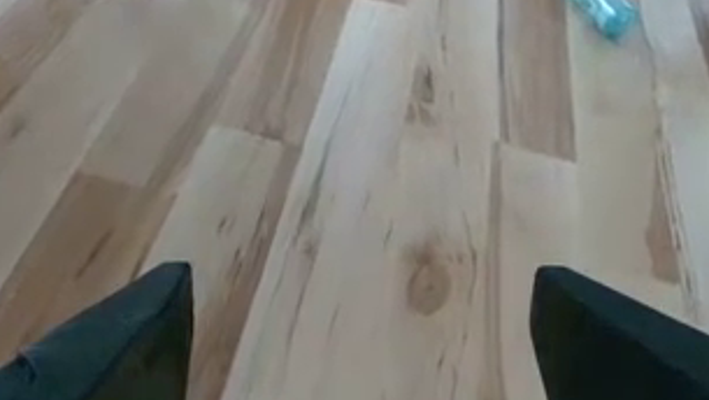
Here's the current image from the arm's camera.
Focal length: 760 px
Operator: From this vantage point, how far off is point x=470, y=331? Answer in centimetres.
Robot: Around 29.9 centimetres.
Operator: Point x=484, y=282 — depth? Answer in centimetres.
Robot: Around 31.7 centimetres.
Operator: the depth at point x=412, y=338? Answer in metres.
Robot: Around 0.292 metres.
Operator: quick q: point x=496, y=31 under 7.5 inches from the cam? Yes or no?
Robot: No.
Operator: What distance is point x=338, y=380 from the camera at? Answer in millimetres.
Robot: Around 272 millimetres.
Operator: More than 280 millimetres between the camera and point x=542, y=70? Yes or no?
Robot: Yes.
